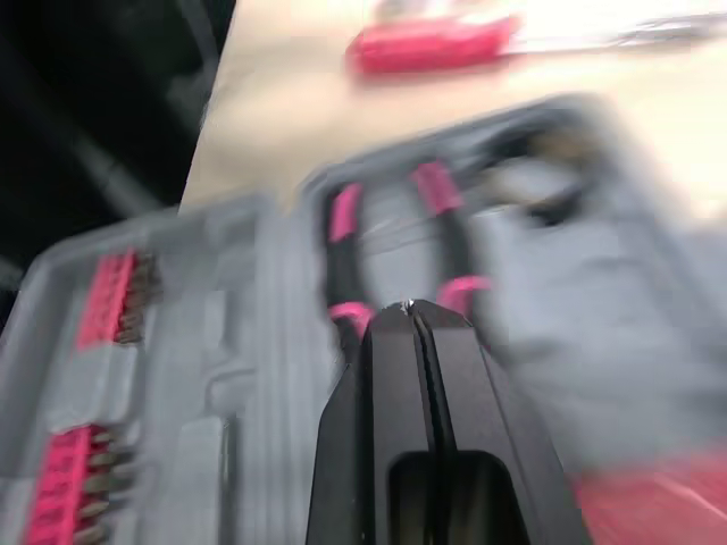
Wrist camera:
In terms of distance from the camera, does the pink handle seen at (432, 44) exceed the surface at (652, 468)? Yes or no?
yes
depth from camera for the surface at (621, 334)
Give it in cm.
~13 centimetres
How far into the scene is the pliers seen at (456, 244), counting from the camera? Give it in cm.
~16 centimetres
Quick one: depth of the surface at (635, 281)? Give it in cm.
~14 centimetres
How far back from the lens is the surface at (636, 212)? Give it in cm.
~16 centimetres
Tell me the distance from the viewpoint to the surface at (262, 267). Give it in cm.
~18 centimetres
